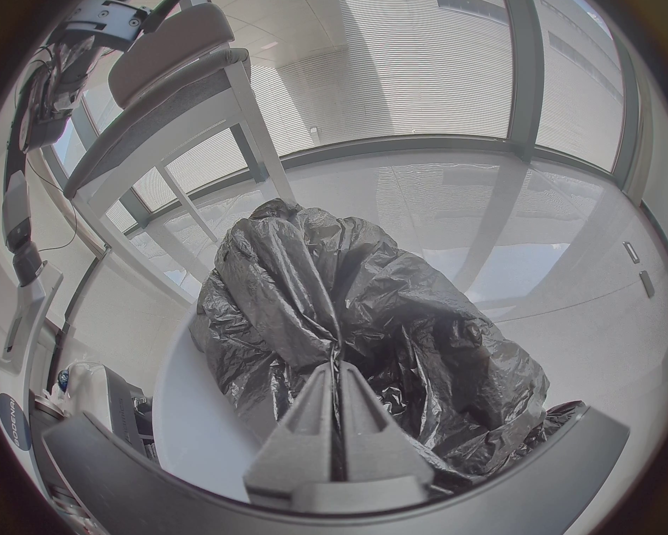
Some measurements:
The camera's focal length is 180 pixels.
Prompt: How far do you reckon point [361, 164] is from point [289, 151], in cm?
Response: The distance separating point [361, 164] and point [289, 151] is roughly 42.4 cm.

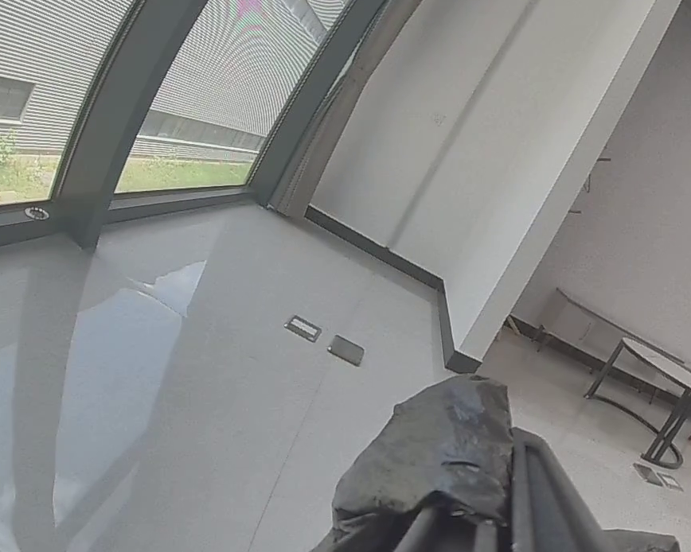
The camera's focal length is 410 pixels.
Prompt: How far do you reckon point [214, 83] is from point [623, 240], in cm?
Response: The distance separating point [214, 83] and point [623, 240] is roughly 272.6 cm.

